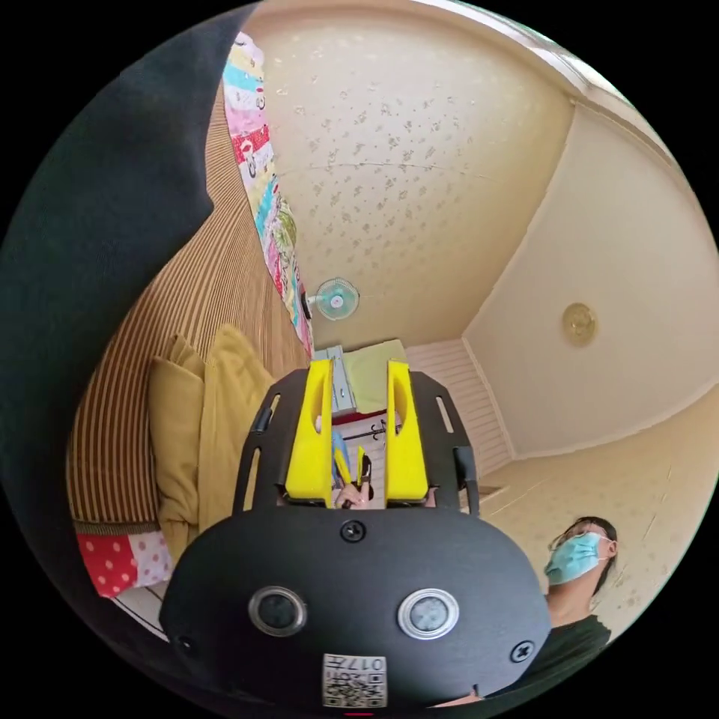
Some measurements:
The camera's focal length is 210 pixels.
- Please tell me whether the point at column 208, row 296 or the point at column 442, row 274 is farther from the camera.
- The point at column 442, row 274 is farther.
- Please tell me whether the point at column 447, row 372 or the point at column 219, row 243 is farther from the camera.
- The point at column 447, row 372 is farther.
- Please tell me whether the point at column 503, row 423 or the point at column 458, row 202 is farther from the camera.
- The point at column 503, row 423 is farther.
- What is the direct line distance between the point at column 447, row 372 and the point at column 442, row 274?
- 1.71 m or so.
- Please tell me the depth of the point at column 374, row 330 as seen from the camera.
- About 2.84 m.
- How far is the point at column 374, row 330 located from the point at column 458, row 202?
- Looks like 1.85 m.
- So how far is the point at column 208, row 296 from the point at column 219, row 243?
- Somewhere around 0.15 m.
